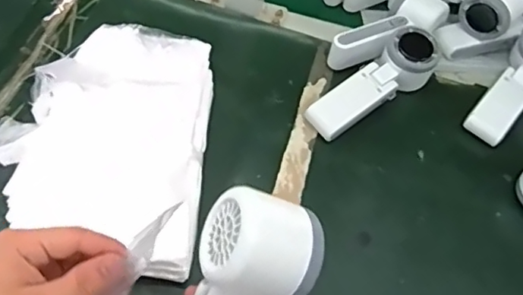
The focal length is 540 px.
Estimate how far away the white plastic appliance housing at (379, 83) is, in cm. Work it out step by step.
Endpoints: (319, 136), (433, 37)
Physical span ≈ 16.3 cm
Apparent span = √((433 - 319)² + (136 - 37)²) = 151 px
Distance = focal length × physical span / apparent span = 540 × 16.3 / 151 = 58.3 cm
